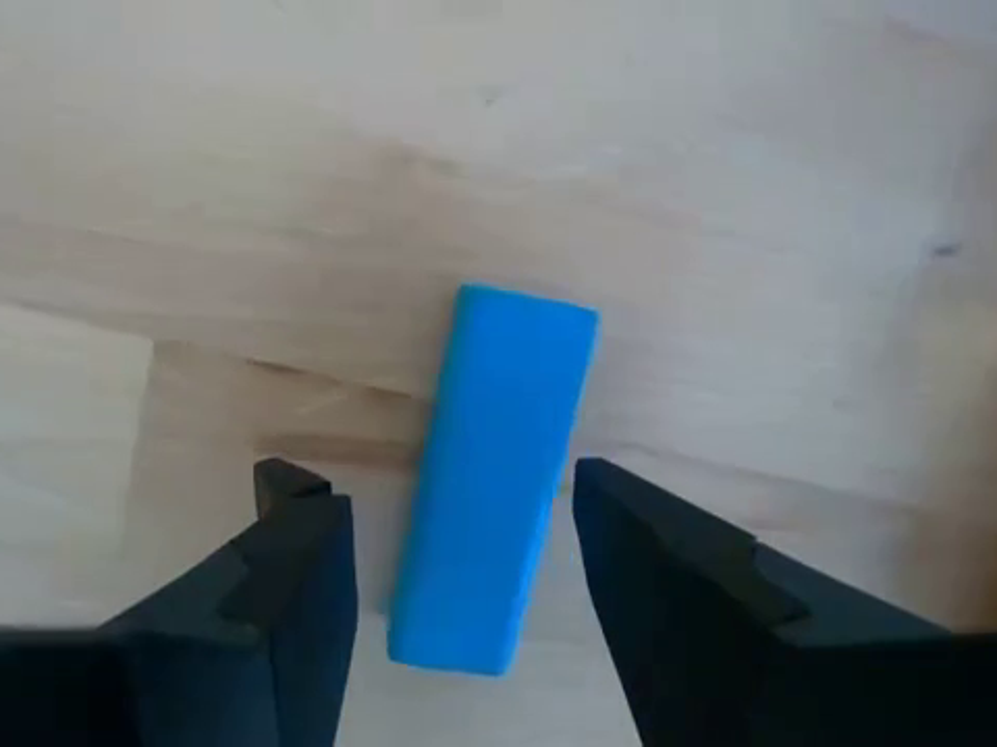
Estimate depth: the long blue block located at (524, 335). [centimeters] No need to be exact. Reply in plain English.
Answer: The camera is separated from the long blue block located at (524, 335) by 12cm.
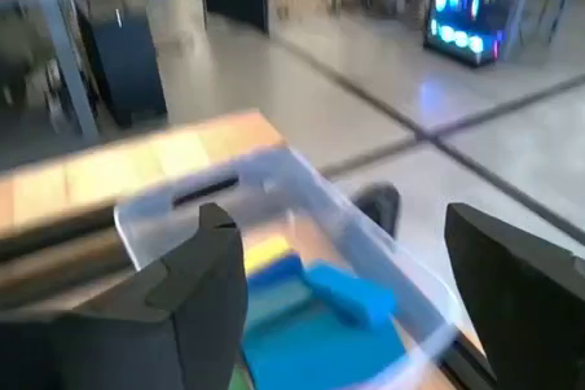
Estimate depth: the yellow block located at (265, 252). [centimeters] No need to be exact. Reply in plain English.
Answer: The camera is separated from the yellow block located at (265, 252) by 31cm.
